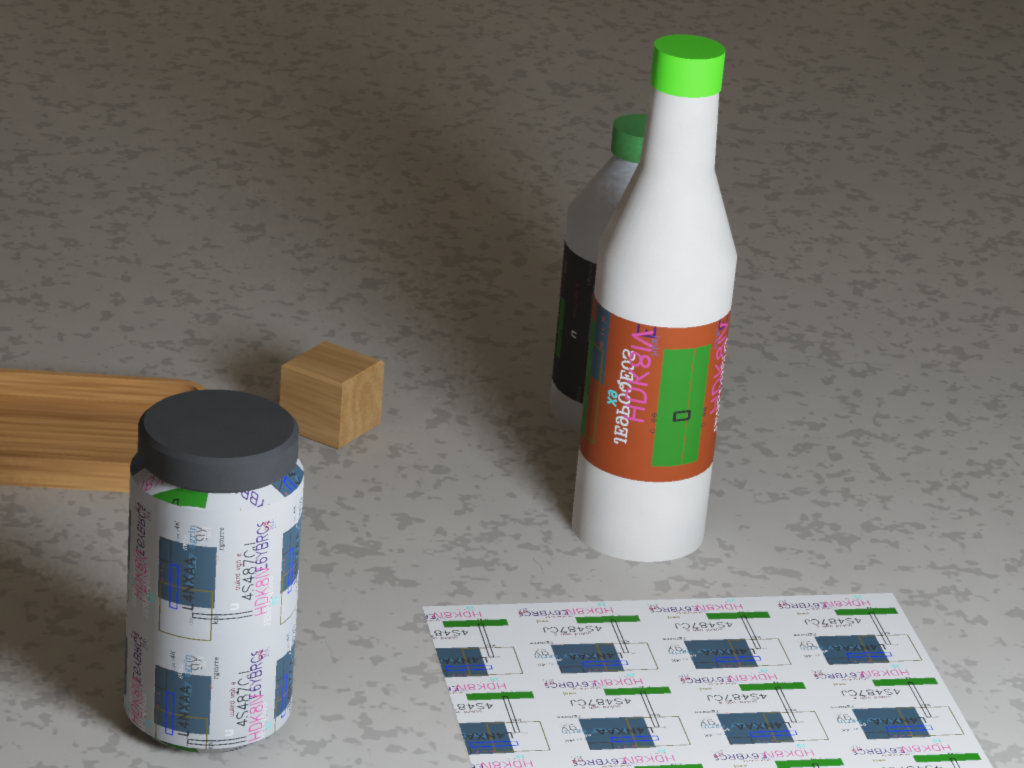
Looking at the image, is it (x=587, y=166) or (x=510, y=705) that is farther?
(x=587, y=166)

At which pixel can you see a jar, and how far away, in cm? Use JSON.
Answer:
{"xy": [212, 570], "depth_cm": 118.6}

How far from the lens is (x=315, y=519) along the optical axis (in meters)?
1.41

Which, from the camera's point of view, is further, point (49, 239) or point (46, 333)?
point (49, 239)

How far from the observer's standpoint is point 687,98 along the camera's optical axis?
131.3 centimetres

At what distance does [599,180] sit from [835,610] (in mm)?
240

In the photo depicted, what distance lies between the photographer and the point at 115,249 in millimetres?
1650

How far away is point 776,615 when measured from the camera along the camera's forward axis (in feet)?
4.46

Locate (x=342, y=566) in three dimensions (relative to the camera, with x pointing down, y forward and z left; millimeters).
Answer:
(79, 1369, 74)

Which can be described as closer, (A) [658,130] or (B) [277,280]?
(A) [658,130]

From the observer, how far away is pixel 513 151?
1.82m

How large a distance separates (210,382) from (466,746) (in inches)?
13.11

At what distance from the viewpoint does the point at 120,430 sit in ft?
4.79

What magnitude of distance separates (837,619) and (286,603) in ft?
0.89

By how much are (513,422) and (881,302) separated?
259 millimetres

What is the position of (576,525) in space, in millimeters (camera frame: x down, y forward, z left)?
(63, 1408, -29)

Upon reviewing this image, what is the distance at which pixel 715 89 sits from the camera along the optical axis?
1317 mm

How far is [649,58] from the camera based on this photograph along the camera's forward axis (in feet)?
6.47
